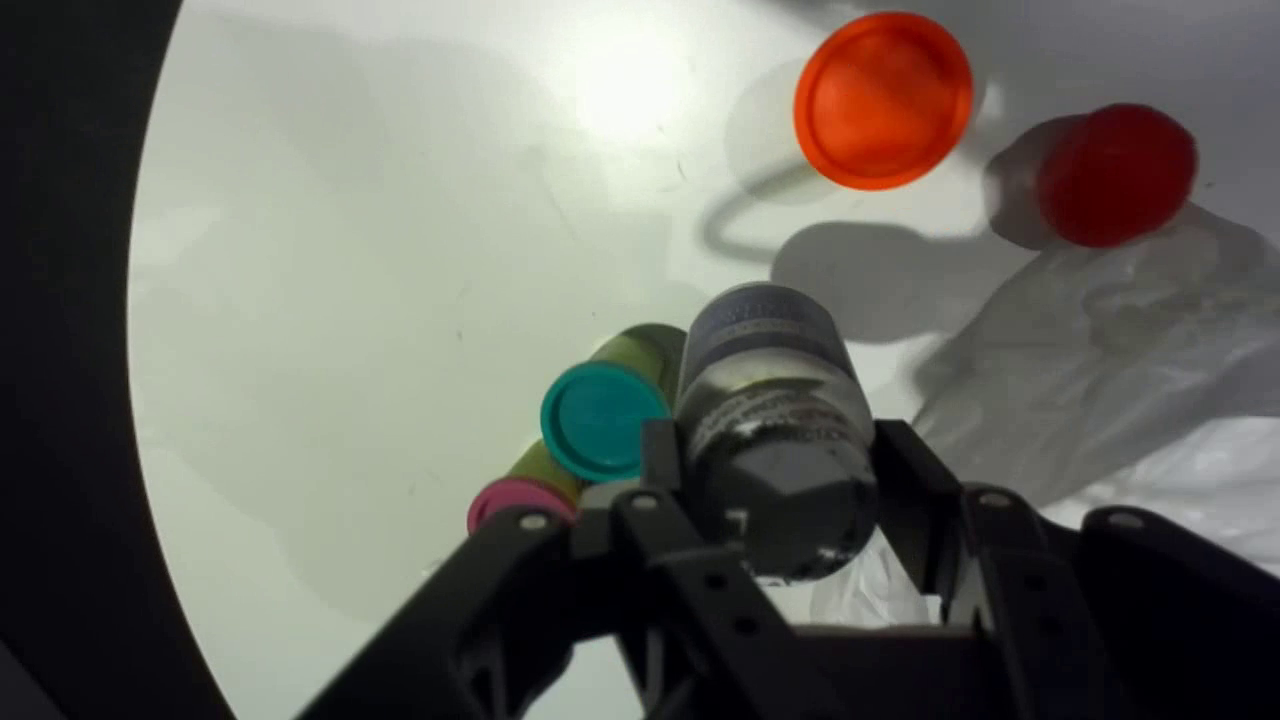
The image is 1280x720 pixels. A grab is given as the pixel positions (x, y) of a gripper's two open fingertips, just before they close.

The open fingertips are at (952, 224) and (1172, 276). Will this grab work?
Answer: No

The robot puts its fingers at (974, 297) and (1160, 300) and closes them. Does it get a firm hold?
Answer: No

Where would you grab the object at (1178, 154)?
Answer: [[1035, 258], [1165, 73]]

